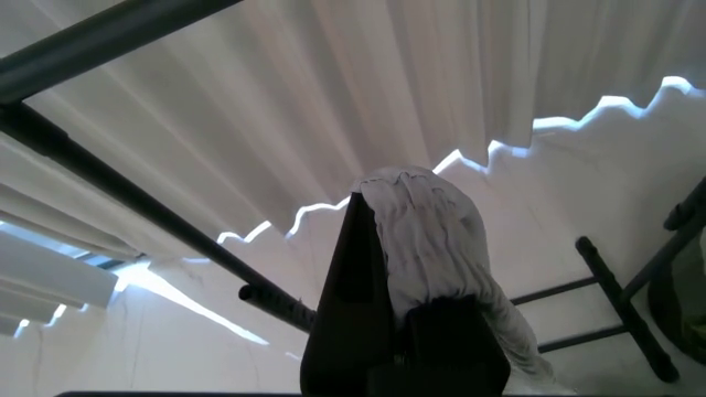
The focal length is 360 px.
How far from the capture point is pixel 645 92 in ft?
4.116

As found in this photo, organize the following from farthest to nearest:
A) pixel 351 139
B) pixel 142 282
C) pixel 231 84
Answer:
pixel 142 282
pixel 351 139
pixel 231 84

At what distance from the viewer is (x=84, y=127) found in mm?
988

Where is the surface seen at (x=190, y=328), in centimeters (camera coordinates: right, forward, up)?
(-64.0, 141.1, -50.7)

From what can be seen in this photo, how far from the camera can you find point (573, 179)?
1239 millimetres

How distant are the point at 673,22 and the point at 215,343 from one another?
5.973 feet

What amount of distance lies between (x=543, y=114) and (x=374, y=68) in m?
0.686

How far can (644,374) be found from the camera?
2.995 feet

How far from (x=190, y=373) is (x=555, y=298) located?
1.279 meters

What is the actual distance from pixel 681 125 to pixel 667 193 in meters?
0.288

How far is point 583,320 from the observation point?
3.329 ft

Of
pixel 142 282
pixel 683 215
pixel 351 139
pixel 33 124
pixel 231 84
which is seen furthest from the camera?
pixel 142 282

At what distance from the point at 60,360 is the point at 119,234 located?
2.144 ft

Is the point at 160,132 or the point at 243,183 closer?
the point at 160,132

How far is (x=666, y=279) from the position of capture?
2.980ft

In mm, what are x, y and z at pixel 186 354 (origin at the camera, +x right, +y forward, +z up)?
(-629, 1357, -589)

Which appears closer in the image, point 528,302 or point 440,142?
point 528,302

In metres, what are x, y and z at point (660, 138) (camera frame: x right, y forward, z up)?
(1.058, 1.219, 0.213)

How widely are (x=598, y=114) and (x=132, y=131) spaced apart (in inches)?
62.53

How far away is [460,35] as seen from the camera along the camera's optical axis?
37.64 inches

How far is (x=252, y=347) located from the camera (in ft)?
4.246

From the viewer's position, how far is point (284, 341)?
4.167 ft
